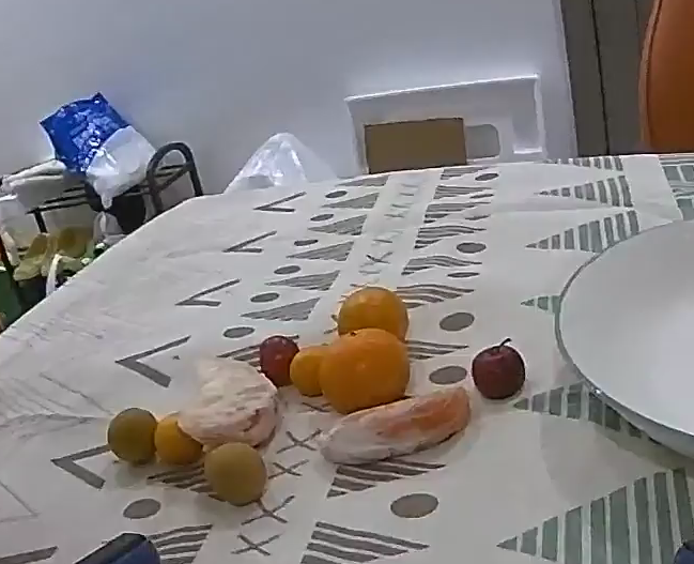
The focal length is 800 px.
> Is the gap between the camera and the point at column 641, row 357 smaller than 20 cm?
No.
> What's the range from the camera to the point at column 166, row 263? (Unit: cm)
61.6 cm.
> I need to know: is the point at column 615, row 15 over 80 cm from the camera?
Yes.
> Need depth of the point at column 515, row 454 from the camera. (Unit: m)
0.322 m.
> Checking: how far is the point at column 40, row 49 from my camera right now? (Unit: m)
2.145 m.
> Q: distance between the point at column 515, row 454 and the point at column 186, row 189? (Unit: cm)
193.3 cm.
